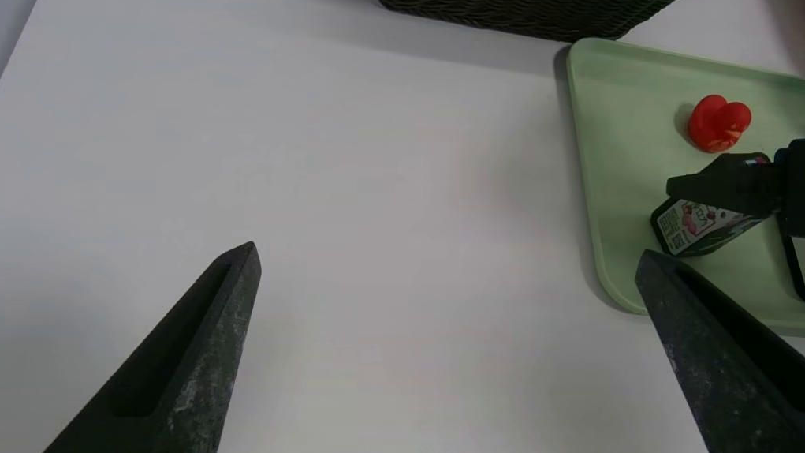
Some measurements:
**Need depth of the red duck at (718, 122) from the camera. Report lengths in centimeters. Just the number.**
42.0

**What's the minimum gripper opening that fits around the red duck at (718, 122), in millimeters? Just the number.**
45

